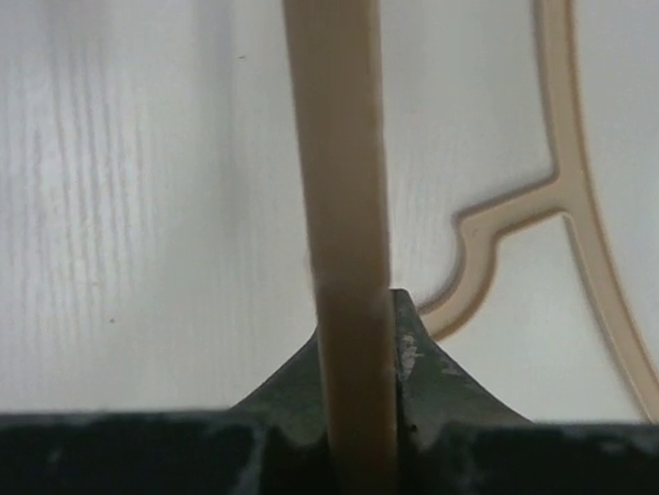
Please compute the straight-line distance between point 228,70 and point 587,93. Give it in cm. 15.3
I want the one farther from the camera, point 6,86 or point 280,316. point 280,316
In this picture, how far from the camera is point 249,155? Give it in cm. 22.4
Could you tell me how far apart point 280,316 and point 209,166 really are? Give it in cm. 6.6
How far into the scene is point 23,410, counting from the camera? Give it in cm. 22.9
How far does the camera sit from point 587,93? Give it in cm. 24.8
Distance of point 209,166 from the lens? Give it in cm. 22.2
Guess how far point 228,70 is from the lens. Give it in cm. 21.5
